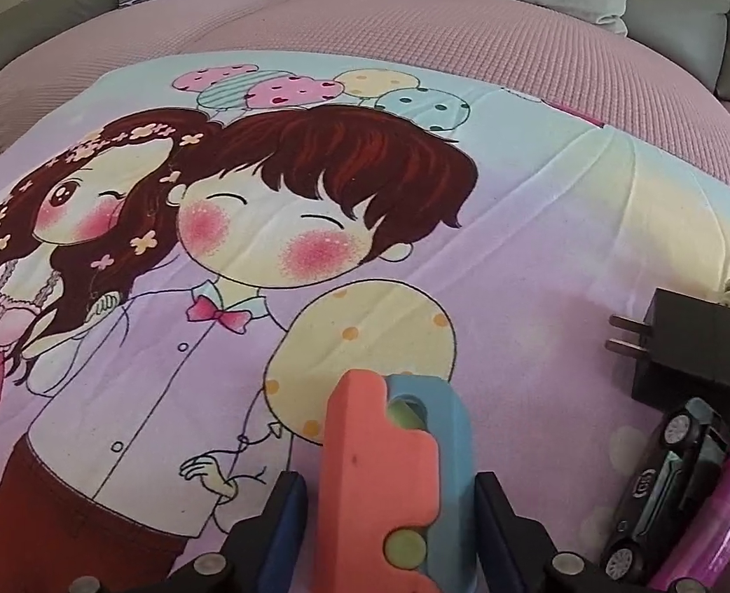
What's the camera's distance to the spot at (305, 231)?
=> Somewhere near 17.5 cm.
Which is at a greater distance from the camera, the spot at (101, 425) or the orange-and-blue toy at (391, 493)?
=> It would be the spot at (101, 425).
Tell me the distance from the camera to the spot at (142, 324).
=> I'd say 15.1 cm.
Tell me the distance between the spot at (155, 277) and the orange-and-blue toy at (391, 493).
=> It comes to 12.9 cm.
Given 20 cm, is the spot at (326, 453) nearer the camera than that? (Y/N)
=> Y.
